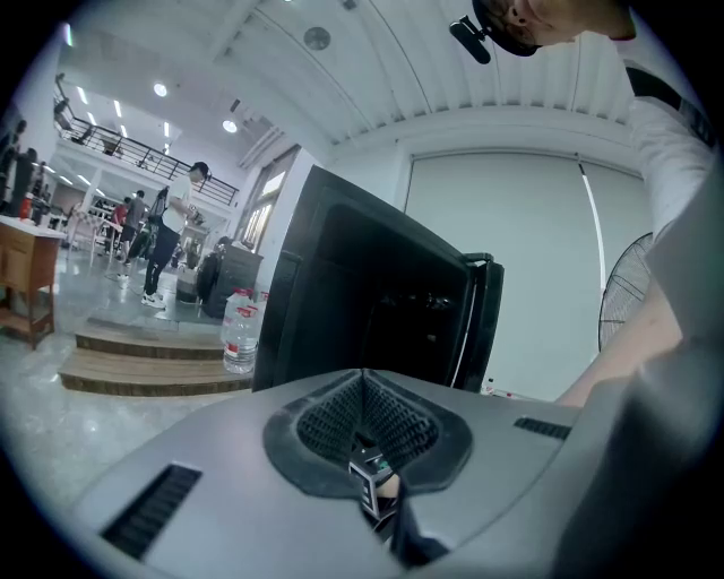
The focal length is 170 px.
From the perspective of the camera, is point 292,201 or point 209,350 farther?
point 292,201

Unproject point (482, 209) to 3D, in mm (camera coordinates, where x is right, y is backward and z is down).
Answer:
(1067, -1279, -699)

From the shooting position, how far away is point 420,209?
1616 millimetres

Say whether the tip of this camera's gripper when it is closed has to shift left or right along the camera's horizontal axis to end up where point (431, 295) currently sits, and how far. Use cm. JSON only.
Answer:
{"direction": "right", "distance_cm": 14.6}

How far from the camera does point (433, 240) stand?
27.7 cm

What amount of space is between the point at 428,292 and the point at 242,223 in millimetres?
6775

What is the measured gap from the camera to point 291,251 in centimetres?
16.8

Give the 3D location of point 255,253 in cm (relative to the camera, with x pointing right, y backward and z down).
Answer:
(-143.9, -204.3, -45.0)

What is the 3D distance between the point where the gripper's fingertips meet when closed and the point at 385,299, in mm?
378

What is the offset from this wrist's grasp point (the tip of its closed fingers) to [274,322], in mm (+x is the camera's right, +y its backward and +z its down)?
(-100, -55, -17)

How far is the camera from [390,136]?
1651mm

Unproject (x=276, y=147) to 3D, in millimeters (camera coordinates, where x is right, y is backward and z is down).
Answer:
(-2887, -4413, -4680)

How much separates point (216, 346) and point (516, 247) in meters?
2.746

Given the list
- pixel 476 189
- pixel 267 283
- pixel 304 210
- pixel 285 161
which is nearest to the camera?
pixel 304 210

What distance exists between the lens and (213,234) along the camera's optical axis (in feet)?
16.209

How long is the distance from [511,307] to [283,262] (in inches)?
59.88

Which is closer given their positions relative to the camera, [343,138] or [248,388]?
[248,388]

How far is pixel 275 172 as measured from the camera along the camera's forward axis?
15.043 feet

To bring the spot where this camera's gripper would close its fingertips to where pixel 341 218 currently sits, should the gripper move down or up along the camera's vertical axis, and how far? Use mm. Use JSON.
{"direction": "up", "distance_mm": 145}

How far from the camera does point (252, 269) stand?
6.734 ft

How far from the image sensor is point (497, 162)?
1.224 meters

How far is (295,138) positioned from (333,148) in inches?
23.91

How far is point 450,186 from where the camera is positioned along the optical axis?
1.471 meters

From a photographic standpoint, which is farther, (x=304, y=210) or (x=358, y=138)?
(x=358, y=138)

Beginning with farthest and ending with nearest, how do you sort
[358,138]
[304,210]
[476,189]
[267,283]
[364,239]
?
[267,283] → [358,138] → [476,189] → [364,239] → [304,210]

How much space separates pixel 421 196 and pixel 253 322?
2.012m

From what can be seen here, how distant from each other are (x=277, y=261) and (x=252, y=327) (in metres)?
1.432
